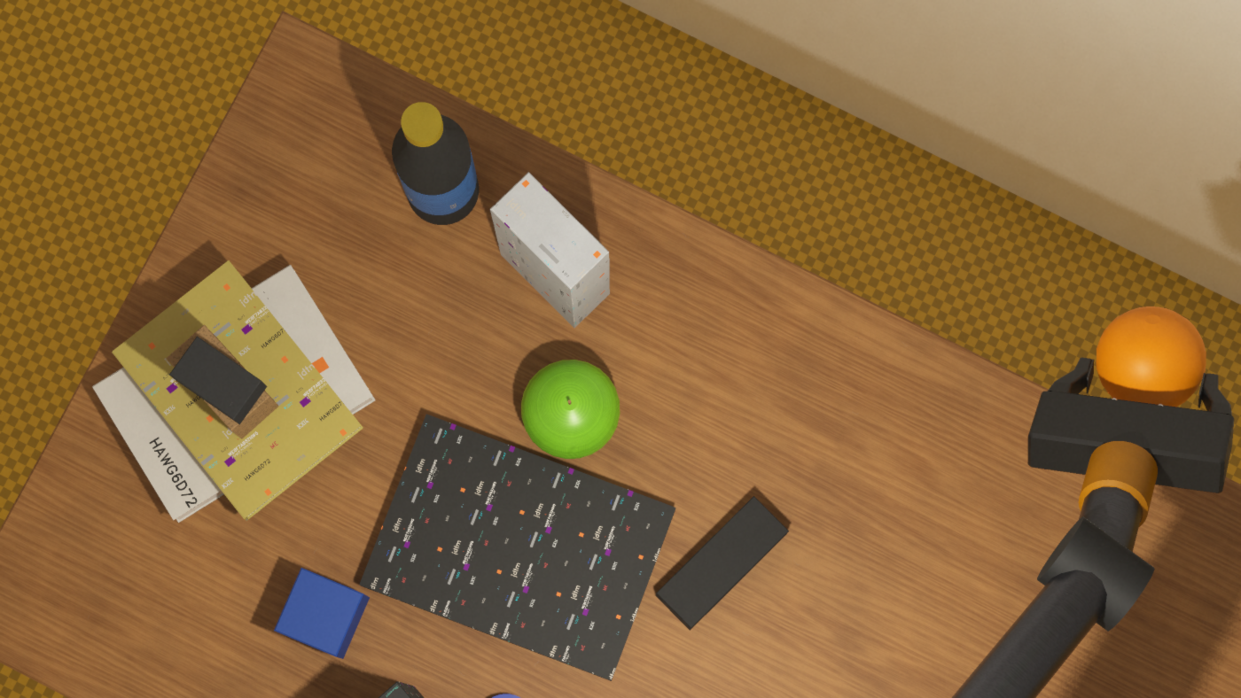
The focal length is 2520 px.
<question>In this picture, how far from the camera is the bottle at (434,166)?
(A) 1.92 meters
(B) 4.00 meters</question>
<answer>(A)</answer>
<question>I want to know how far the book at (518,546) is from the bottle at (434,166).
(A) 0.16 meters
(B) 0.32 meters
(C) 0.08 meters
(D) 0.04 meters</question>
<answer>(B)</answer>
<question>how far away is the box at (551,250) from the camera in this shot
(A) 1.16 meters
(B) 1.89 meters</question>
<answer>(B)</answer>
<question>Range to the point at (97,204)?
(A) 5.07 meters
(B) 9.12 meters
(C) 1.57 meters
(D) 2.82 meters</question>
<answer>(D)</answer>
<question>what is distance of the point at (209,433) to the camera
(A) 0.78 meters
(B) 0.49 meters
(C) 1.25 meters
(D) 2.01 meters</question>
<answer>(D)</answer>
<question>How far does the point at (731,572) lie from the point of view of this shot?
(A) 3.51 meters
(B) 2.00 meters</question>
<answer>(B)</answer>
